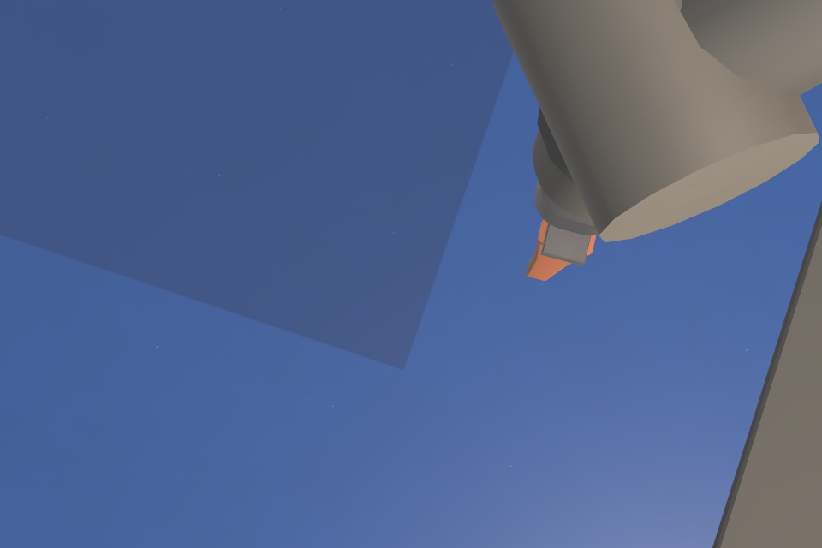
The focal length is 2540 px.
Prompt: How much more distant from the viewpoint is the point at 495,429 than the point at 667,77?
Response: By about 103 cm.

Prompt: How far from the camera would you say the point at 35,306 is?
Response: Looks like 209 cm.

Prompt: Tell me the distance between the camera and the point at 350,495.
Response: Looks like 206 cm.

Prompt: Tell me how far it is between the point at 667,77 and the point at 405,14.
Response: 111 cm or so.

